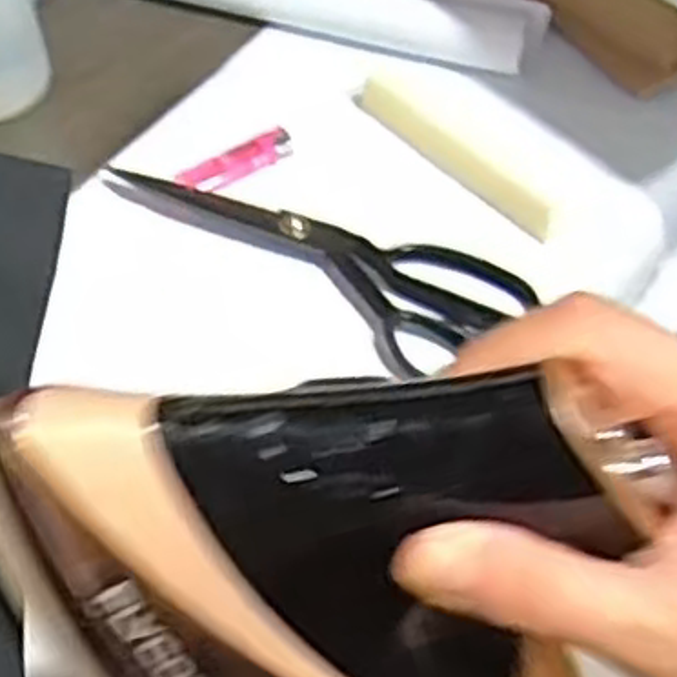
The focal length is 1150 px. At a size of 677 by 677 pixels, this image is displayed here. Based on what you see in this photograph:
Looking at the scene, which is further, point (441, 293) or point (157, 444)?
point (441, 293)

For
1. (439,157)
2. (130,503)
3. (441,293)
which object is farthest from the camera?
(439,157)

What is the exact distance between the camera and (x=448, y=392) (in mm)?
256

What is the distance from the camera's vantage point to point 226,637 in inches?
10.23

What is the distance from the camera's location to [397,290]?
60.6 cm

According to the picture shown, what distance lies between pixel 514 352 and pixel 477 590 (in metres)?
0.06

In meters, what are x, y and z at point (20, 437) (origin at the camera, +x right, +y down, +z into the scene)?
(-0.067, 0.021, 0.239)

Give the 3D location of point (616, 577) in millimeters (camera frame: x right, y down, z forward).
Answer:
(61, 53, 269)

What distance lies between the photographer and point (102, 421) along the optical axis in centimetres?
24.5

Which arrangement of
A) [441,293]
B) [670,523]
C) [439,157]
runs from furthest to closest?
[439,157] > [441,293] > [670,523]

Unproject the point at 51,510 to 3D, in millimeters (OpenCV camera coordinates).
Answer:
(-61, 37, 243)

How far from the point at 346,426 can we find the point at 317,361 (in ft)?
1.11

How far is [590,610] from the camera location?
10.28 inches

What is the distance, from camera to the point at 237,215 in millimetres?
633

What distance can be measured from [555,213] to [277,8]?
0.25 meters

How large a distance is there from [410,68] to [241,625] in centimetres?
50.0

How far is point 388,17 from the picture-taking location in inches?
28.67

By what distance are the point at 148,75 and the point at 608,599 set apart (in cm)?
54.4

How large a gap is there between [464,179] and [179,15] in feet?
0.78

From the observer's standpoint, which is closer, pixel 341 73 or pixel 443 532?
pixel 443 532

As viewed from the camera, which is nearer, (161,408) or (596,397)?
(161,408)

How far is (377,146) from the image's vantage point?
67.7 cm

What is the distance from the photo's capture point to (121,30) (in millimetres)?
748
